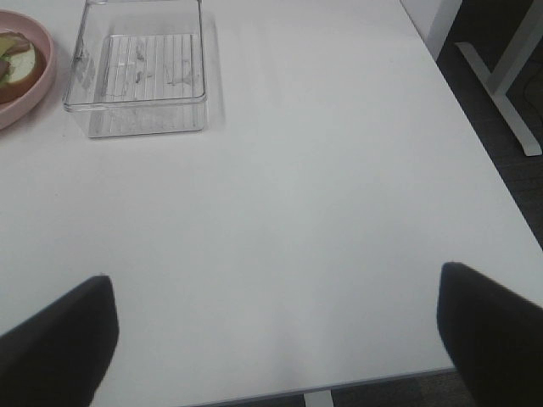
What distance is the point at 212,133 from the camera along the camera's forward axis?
444 mm

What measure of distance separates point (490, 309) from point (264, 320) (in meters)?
0.256

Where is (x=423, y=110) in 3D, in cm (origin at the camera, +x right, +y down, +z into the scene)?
(16.9, -8.7, 47.5)

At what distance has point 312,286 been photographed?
351 millimetres

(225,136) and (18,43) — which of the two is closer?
(225,136)

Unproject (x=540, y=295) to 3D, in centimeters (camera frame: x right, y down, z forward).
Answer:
(22.2, 8.8, 35.4)

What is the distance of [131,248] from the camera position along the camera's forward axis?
365 millimetres

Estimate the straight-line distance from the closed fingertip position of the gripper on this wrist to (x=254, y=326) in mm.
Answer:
224

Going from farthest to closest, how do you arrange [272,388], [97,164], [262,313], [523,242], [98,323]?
[97,164] > [523,242] > [262,313] > [272,388] > [98,323]

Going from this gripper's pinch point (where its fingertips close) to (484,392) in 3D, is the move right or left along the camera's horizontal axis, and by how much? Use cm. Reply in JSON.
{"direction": "right", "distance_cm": 4.9}

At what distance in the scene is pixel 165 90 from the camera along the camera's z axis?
48.0 centimetres

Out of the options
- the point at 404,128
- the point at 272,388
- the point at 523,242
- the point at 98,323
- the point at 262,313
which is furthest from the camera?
the point at 404,128

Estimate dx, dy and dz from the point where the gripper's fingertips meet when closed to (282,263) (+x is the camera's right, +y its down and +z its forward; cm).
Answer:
(0.9, 3.2, 24.2)

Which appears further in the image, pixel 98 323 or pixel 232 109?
pixel 232 109

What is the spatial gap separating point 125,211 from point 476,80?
58.84 inches

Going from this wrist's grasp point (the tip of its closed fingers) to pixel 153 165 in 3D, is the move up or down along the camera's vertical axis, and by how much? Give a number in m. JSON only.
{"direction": "up", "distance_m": 0.054}

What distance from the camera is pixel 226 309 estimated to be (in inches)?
13.29

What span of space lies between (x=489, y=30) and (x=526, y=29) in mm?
530

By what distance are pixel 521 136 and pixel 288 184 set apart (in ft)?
4.054

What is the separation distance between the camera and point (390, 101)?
482 millimetres

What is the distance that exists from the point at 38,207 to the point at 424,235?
34.8 cm

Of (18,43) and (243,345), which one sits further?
(18,43)

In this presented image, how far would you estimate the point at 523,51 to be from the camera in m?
1.280

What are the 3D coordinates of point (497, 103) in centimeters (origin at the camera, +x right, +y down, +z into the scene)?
(75.9, -28.6, 143.9)

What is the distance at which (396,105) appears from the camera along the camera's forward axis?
0.478 meters

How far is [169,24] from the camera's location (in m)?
0.537

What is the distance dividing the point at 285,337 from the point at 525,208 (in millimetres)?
1147
